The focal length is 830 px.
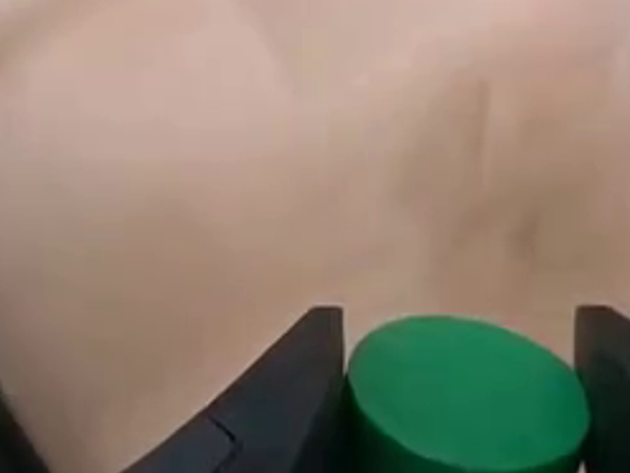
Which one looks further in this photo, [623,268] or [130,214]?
[130,214]

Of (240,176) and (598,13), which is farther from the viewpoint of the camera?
(240,176)

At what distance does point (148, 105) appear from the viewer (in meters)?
0.214

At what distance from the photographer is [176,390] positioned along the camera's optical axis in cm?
22.8

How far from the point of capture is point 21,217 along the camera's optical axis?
0.229 meters

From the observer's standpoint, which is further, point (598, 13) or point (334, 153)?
point (334, 153)

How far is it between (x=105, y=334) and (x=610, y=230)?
0.136 meters

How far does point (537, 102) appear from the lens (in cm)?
18.9

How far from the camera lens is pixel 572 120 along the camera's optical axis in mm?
188

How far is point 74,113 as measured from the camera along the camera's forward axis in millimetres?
219

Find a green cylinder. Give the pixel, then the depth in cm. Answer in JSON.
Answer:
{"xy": [443, 469], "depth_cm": 8.0}

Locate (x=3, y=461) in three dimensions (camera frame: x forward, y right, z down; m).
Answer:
(0.226, -0.082, 0.059)

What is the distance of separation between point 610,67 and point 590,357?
0.370ft

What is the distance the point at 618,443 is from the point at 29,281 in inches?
7.30

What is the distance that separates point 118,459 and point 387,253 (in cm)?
9.9

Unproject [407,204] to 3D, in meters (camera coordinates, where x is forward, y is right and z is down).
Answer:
(0.202, 0.023, -0.008)

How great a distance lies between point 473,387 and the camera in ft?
0.291

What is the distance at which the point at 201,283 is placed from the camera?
0.722 ft
